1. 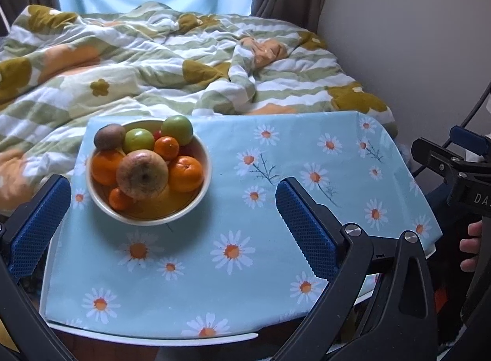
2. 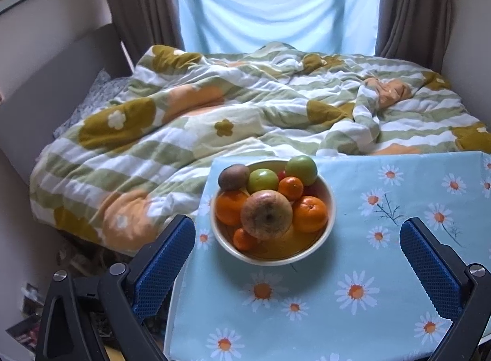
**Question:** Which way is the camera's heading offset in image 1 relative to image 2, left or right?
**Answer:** right

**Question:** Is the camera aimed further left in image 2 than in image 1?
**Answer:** yes

